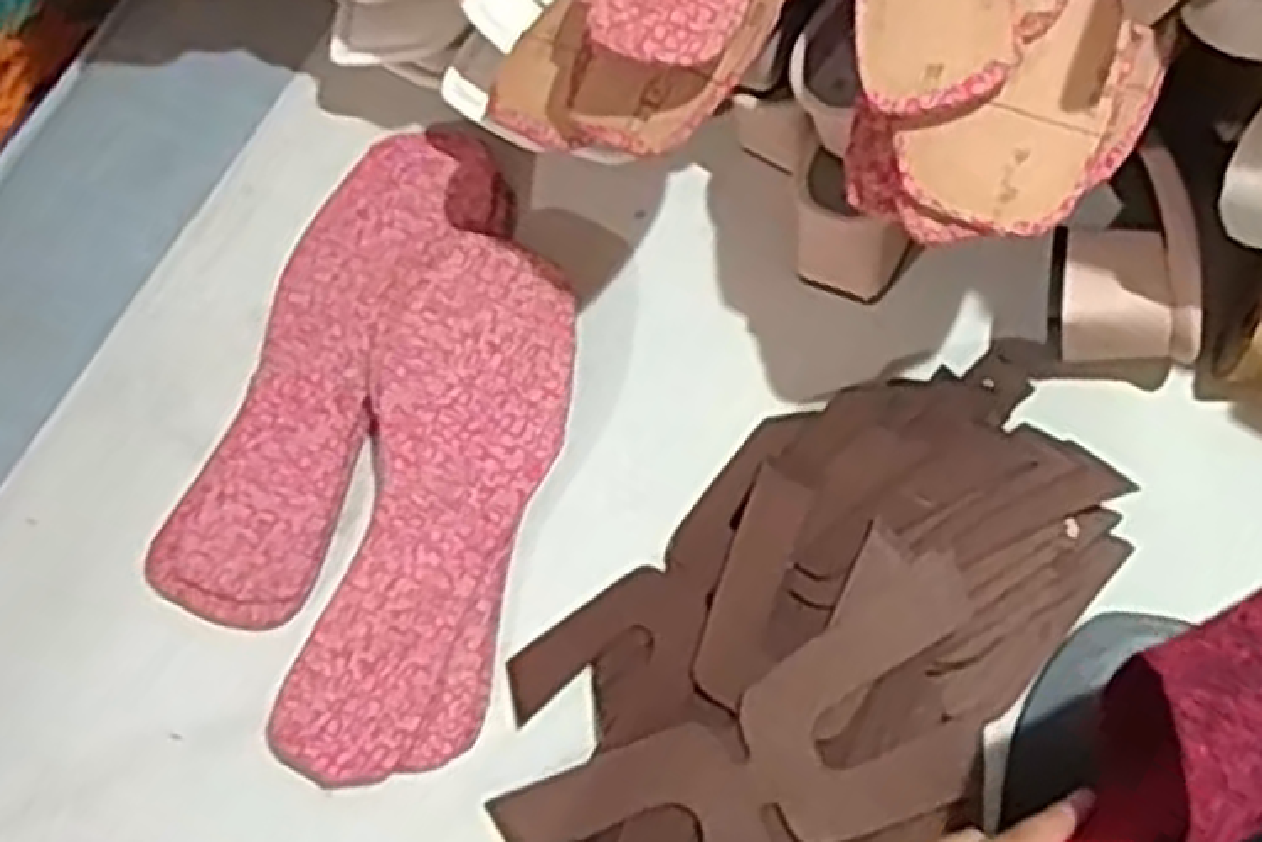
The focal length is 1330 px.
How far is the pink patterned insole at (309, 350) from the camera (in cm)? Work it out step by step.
Edge pixels: (464, 131), (195, 613)
True size ≈ 25.6 cm
Size in pixels = √((464 − 195)² + (613 − 131)²) = 552 px
Depth = focal length × true size ÷ size in pixels = 1330 × 25.6 ÷ 552 = 61.7 cm
